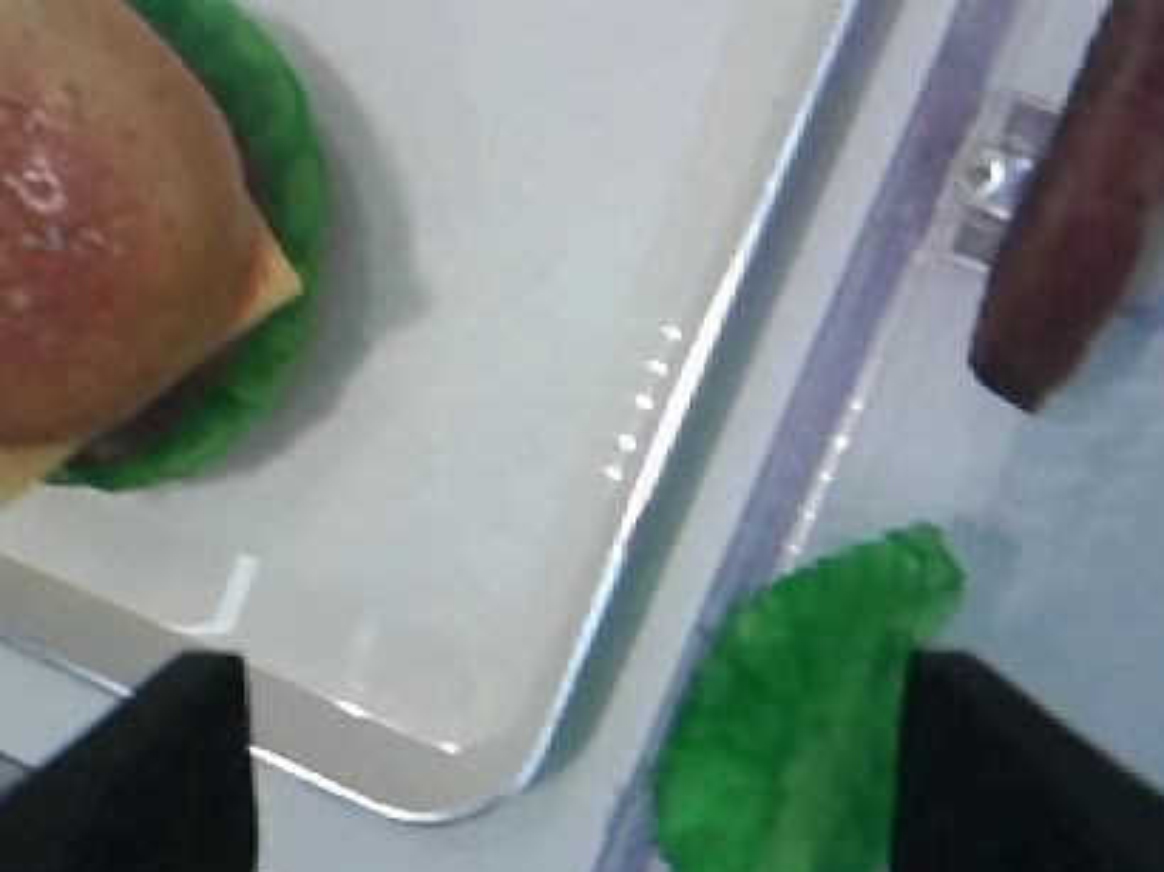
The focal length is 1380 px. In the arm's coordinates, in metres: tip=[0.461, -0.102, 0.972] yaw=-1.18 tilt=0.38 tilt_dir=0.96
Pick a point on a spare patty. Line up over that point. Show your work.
Spare patty: pixel (1105, 143)
Where the gripper would land: (747, 517)
Offset right in the image ≈ 0.058 m
Offset up in the image ≈ 0.066 m
Image right, in the arm's axes = (cos(yaw), sin(yaw)) = (cos(-1.18), sin(-1.18)) = (0.381, -0.925)
Image up, in the arm's axes = (-sin(yaw), cos(yaw)) = (0.925, 0.381)
Move = offset right × image right + offset up × image up = 0.058 × (0.381, -0.925) + 0.066 × (0.925, 0.381) = (0.083, -0.029) m
Goal = tip + move = (0.461, -0.102) + (0.083, -0.029) = (0.544, -0.131) m
Length of the move = √(0.083² + (-0.029)²) = 0.088 m
Already lined up (within 0.02 m)? 0.088 ≥ 0.02, so no
